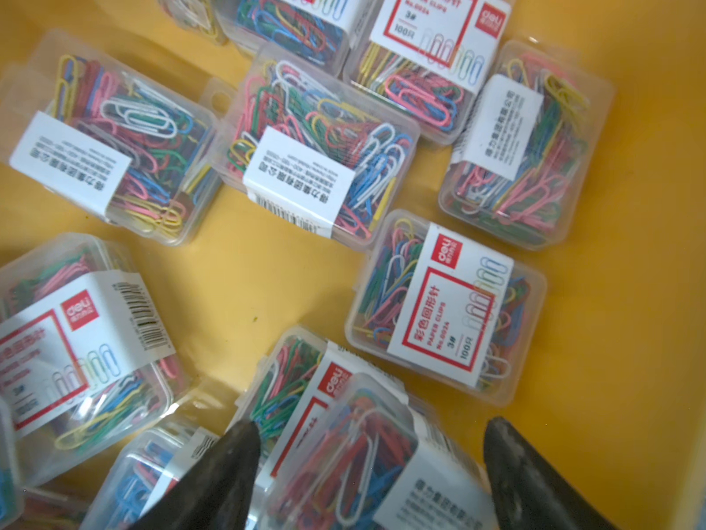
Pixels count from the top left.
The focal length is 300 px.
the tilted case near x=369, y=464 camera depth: 82 mm
